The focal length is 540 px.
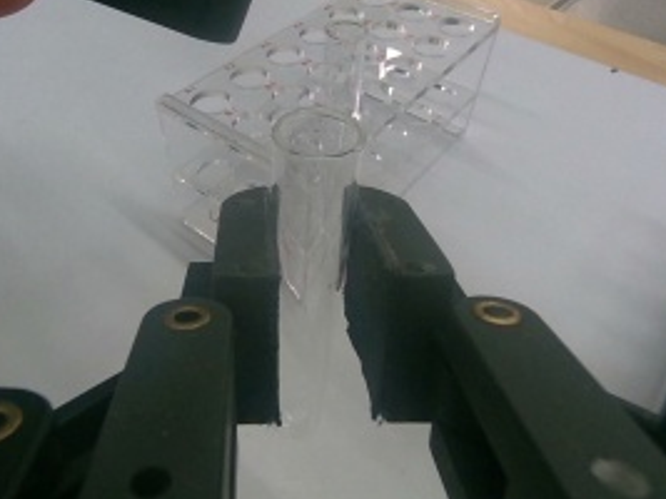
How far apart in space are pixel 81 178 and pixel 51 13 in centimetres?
20.4

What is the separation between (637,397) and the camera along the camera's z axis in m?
0.227

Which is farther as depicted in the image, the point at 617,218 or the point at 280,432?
the point at 617,218

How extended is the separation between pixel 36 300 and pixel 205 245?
8.1 centimetres

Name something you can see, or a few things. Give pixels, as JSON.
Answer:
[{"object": "clear open tube", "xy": [315, 208]}, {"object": "clear plastic rack", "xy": [342, 91]}]

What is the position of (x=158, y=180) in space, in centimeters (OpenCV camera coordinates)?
(-9.5, -3.7, 28.7)

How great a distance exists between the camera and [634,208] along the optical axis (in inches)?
11.75

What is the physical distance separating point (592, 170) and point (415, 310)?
274 millimetres

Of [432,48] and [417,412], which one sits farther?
[432,48]

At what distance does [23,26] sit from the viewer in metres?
0.384

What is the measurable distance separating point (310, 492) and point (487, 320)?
5.55 inches

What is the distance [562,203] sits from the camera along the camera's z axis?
0.296 metres

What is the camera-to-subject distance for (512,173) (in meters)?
0.309

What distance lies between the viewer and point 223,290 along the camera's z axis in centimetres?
7.7

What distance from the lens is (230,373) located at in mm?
64

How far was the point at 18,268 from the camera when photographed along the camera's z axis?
242 millimetres

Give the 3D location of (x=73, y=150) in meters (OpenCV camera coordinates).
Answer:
(-0.150, -0.057, 0.298)

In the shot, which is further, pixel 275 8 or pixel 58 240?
pixel 275 8
